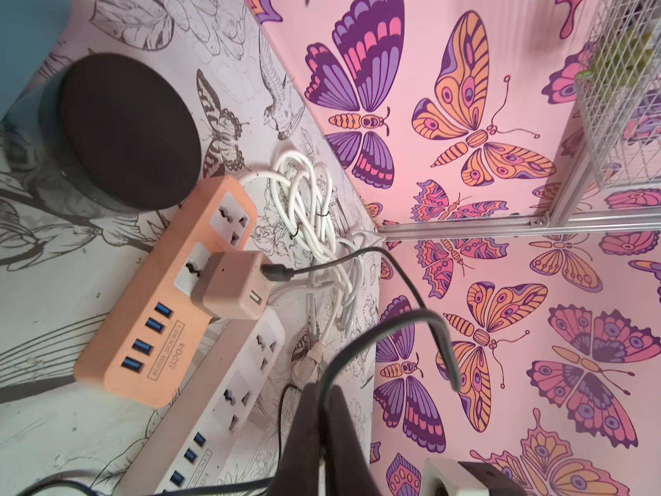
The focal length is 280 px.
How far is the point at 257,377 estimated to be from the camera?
0.819ft

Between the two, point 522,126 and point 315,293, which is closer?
point 315,293

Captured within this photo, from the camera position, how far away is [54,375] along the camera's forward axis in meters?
0.147

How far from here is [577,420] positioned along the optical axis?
553 mm

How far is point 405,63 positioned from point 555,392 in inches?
25.63

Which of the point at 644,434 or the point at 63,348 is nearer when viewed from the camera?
the point at 63,348

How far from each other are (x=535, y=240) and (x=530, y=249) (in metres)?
0.026

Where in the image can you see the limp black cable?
[407, 318]

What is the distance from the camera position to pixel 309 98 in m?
0.443

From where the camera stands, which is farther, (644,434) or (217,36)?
(644,434)

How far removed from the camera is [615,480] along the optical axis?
0.509 metres

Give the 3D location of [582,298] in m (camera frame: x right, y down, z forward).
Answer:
(0.541, 0.102, 0.614)

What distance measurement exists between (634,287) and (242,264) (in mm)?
793

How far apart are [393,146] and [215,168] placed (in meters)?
0.368

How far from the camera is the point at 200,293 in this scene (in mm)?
186

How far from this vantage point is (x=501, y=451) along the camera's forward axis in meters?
0.581

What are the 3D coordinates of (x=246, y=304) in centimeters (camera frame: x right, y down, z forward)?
(-5.3, 3.3, 17.4)

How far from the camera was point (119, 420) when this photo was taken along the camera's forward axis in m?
0.175
